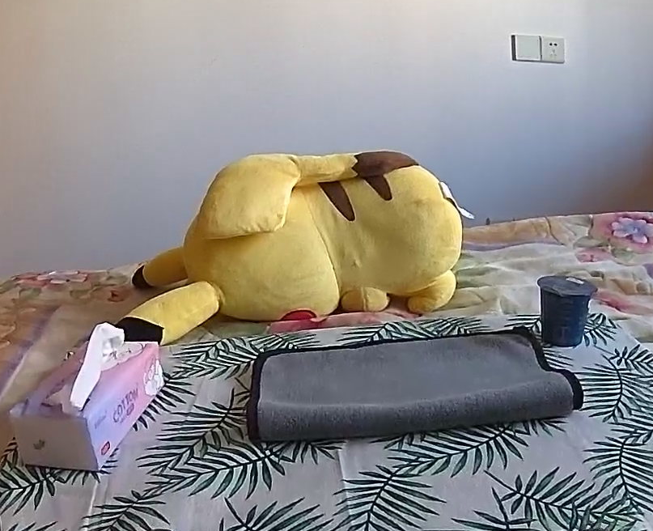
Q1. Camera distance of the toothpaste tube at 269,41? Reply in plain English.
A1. I don't see a toothpaste tube.

Q2. Is it the case that point 337,273 lies farther from the camera than point 110,48?
A2. Nope

